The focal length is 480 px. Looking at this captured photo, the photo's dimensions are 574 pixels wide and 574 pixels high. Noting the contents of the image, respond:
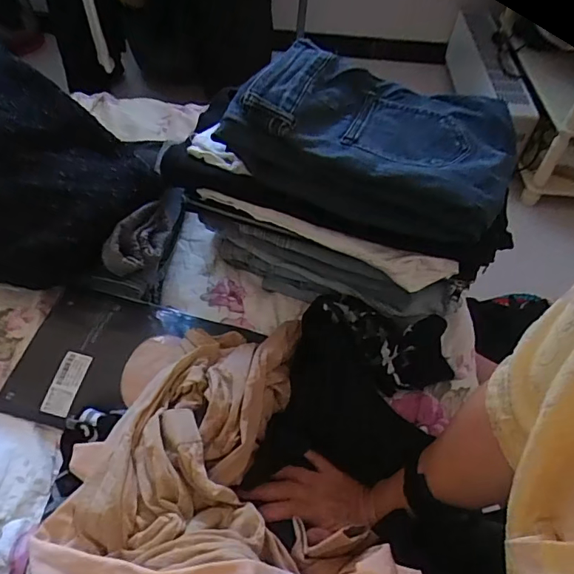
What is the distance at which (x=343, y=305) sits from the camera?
0.61 m

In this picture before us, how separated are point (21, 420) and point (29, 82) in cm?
42.8

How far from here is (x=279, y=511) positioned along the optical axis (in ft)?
1.54

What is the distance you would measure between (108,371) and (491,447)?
39.9 cm

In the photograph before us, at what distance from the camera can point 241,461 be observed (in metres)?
0.45

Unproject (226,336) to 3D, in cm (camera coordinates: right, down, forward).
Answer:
(-7.0, 5.7, 55.3)

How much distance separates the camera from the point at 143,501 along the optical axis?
416 millimetres

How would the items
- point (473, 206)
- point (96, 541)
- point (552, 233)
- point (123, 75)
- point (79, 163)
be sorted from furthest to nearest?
point (123, 75)
point (552, 233)
point (79, 163)
point (473, 206)
point (96, 541)

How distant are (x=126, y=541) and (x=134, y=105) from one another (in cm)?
72.1

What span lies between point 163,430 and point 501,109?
512mm

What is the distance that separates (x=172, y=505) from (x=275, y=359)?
0.564ft

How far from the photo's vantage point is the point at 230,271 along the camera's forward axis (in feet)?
2.20

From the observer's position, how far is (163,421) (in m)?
0.45

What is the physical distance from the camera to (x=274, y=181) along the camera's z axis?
52.6 centimetres

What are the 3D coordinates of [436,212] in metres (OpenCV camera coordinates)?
(0.146, -0.072, 0.466)

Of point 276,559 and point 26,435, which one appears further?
point 26,435

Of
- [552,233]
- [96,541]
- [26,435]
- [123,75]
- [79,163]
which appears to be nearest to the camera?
[96,541]

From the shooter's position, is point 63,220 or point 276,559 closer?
point 276,559

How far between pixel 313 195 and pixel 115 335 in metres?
0.28

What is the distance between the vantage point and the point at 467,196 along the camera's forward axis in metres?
0.46

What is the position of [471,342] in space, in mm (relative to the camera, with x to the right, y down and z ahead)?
(238, 72, 617)

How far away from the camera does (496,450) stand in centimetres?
37.4

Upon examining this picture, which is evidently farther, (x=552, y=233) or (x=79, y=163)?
(x=552, y=233)
